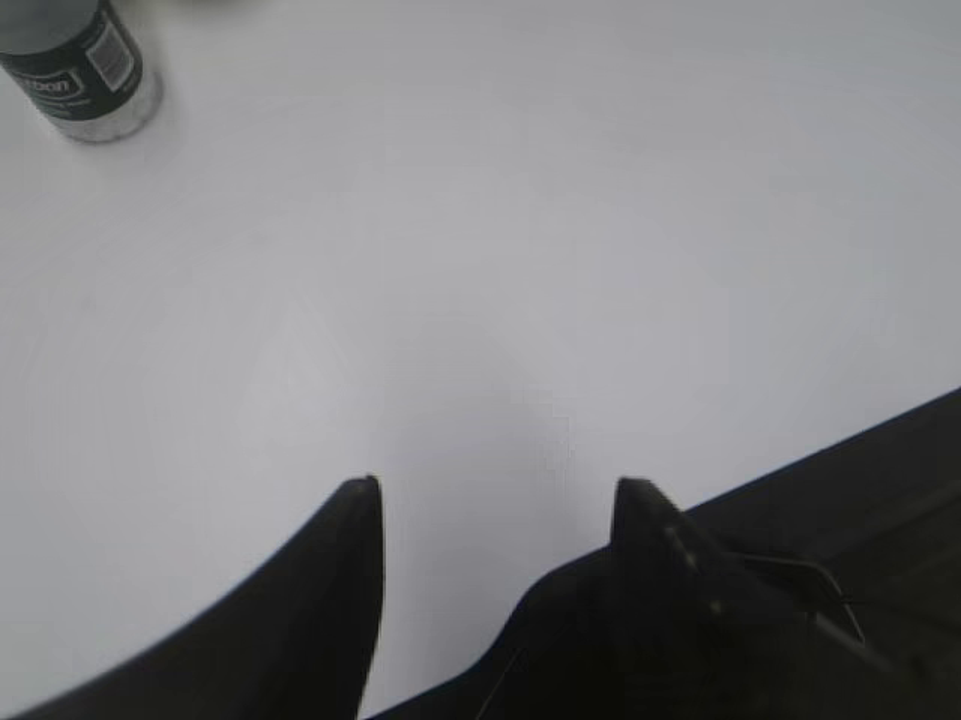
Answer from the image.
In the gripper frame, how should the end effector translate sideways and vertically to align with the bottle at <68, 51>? 0.183 metres left and 0.075 metres up
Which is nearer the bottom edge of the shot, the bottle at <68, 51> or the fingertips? the fingertips
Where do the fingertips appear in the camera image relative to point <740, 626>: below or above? above
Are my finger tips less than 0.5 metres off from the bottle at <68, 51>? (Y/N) Y
